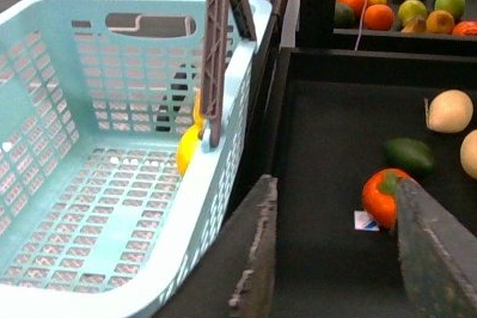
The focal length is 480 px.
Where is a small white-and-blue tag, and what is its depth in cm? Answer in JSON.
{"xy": [364, 221], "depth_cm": 70.3}
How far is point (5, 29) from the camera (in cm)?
48.0
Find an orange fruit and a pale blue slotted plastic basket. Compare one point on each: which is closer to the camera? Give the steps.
Orange fruit: pixel (379, 18), depth ≈ 121.7 cm
Pale blue slotted plastic basket: pixel (57, 225), depth ≈ 48.8 cm
Depths: 48.8 < 121.7
Closer: pale blue slotted plastic basket
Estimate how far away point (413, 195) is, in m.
0.091
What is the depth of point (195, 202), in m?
0.259
